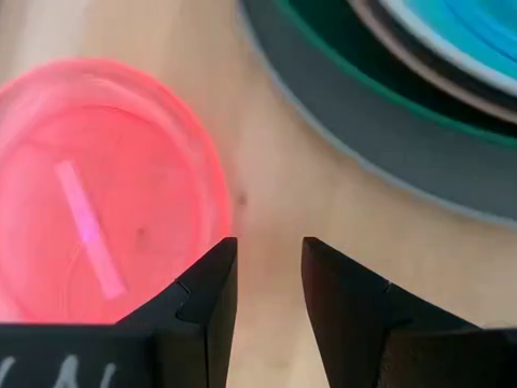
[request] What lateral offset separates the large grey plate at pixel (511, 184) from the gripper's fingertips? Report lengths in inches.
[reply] 3.1 right
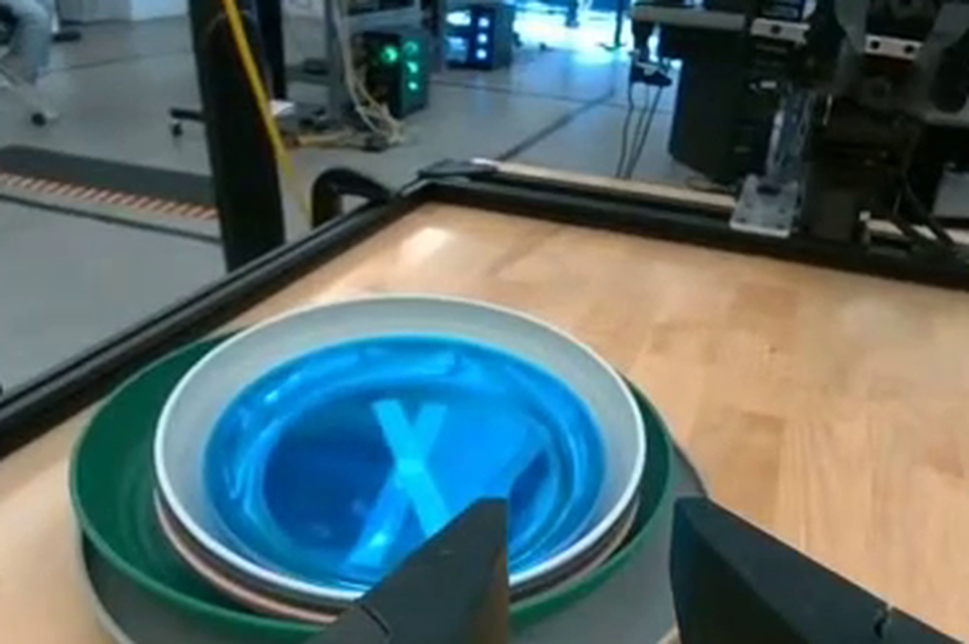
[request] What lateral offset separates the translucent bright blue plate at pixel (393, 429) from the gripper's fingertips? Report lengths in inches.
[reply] 2.5 left
